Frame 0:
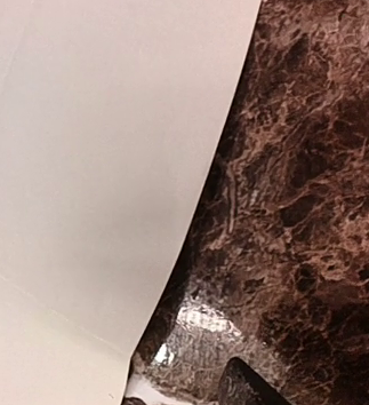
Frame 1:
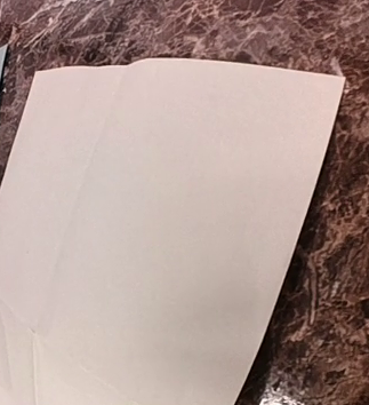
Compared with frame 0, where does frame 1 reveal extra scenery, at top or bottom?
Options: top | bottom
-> top
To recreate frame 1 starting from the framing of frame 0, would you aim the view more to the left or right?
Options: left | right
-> left
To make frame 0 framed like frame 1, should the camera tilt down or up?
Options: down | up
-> up
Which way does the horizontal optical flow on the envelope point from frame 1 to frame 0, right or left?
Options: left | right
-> left
